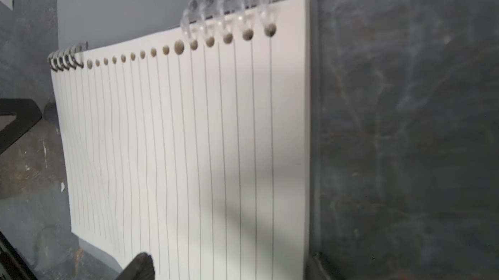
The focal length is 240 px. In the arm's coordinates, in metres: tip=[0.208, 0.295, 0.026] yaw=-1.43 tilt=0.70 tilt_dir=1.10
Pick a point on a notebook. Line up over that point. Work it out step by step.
Notebook: at (184, 105)
Where the gripper would land: (250, 246)
Error right in the image ~ -0.036 m
Error up in the image ~ 0.059 m
Image right, in the arm's axes = (cos(yaw), sin(yaw)) = (cos(-1.43), sin(-1.43)) = (0.140, -0.990)
Image up, in the arm's axes = (-sin(yaw), cos(yaw)) = (0.990, 0.140)
Move = error right * image right + error up * image up = -0.036 * (0.140, -0.990) + 0.059 * (0.990, 0.140) = (0.053, 0.044) m
New position = tip + move = (0.208, 0.295) + (0.053, 0.044) = (0.261, 0.339) m
Length of the move = sqrt(0.053**2 + 0.044**2) = 0.069 m
Lined up to begin with (within 0.02 m)? 0.069 >= 0.02, so no
